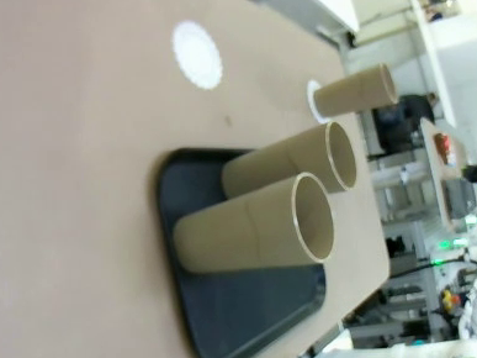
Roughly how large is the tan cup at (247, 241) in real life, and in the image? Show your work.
Real size ~ 16.6 cm
Edge pixels: (182, 265), (330, 211)
Apparent size = sqrt((330 - 182)**2 + (265 - 211)**2) = 158 px
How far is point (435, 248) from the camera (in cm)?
246.8
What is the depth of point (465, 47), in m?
3.645
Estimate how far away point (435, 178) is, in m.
2.088
